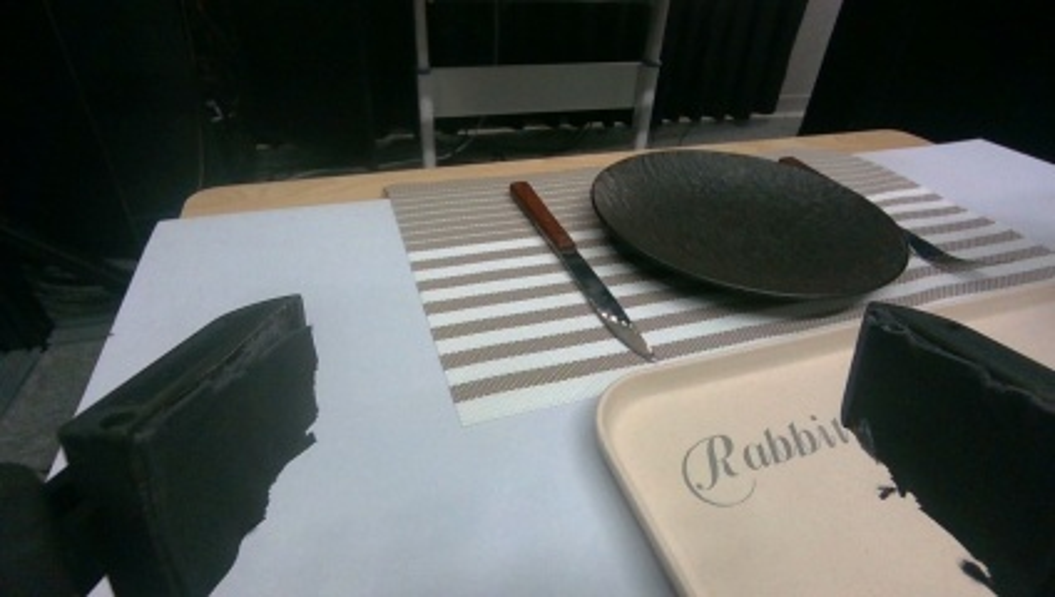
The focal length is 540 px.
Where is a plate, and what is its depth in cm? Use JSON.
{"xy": [745, 222], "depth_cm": 38.7}
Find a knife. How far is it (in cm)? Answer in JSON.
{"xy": [610, 312], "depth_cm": 30.7}
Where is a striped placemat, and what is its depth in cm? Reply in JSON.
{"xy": [528, 351], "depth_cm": 27.9}
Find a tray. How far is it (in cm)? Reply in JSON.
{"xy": [777, 526], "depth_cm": 20.3}
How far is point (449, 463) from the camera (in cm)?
22.3
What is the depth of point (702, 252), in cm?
35.1
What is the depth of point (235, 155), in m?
1.647
